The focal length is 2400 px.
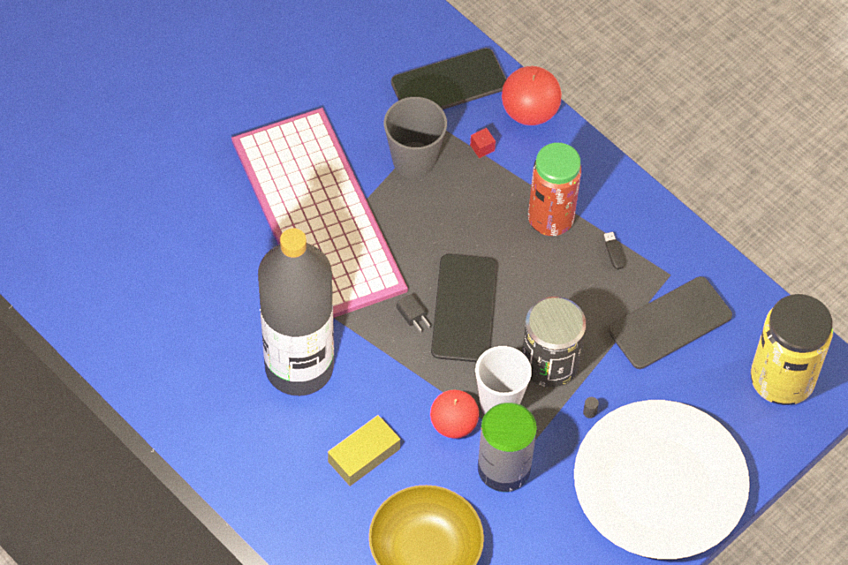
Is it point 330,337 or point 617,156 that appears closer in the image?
point 330,337

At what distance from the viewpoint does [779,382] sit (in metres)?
2.98

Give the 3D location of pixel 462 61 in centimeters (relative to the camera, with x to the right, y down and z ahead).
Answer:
(5.2, -30.2, 327.0)

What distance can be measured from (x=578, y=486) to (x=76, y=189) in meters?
0.78

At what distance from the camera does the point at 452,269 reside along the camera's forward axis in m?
3.10

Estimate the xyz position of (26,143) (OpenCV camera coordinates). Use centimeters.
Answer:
(-53.0, -18.5, 319.7)

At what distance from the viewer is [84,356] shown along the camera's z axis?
303.9 centimetres

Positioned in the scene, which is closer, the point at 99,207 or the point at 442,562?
the point at 442,562

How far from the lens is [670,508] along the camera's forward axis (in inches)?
116.06

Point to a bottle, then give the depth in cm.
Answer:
(297, 315), 283.8 cm

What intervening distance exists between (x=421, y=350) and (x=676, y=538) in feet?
1.33

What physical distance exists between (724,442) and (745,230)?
3.423 ft

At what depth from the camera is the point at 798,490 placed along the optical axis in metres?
3.74

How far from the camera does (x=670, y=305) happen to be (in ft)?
10.12

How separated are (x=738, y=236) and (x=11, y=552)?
1.29 meters

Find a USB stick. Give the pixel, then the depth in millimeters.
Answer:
[614, 251], 3123 millimeters

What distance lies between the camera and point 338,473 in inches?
116.66

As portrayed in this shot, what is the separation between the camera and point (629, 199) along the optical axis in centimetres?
317.5
